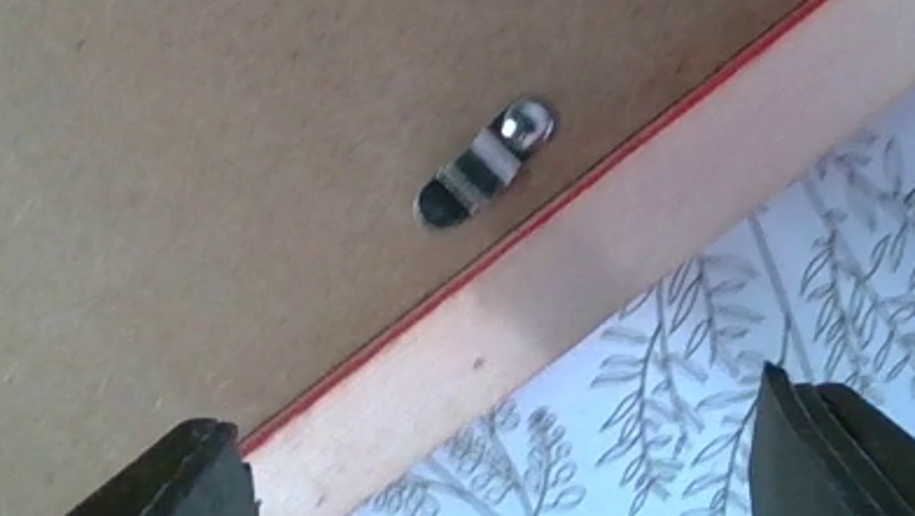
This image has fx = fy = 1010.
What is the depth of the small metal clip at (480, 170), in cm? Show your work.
Physical span ≈ 2.4 cm
Opposite edges: (424, 222), (550, 107)
Span in pixels = √((550 − 424)² + (222 − 107)²) = 171 px
Distance = focal length × physical span / span in pixels = 1010 × 2.4 / 171 = 14.2 cm
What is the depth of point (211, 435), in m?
0.087
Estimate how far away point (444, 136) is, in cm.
14.1
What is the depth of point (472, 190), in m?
0.140
